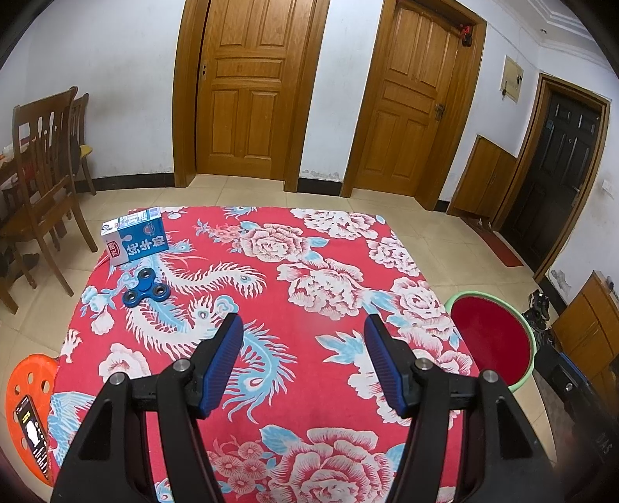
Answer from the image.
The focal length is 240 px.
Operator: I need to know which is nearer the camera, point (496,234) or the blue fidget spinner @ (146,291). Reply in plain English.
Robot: Between point (496,234) and the blue fidget spinner @ (146,291), the lens is nearest to the blue fidget spinner @ (146,291).
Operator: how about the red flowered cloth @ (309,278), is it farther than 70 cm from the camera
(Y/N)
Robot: N
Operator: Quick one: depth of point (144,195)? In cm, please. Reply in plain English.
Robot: Point (144,195) appears at a camera distance of 152.5 cm.
